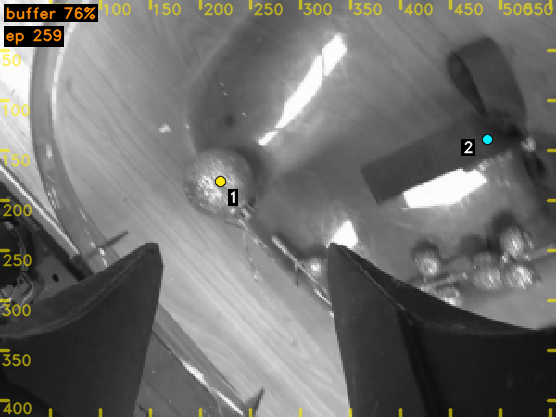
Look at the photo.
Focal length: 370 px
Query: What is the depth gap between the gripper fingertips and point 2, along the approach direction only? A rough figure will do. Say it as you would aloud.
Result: three centimetres
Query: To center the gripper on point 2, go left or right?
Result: right
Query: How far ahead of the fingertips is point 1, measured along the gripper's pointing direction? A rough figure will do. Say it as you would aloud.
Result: five centimetres
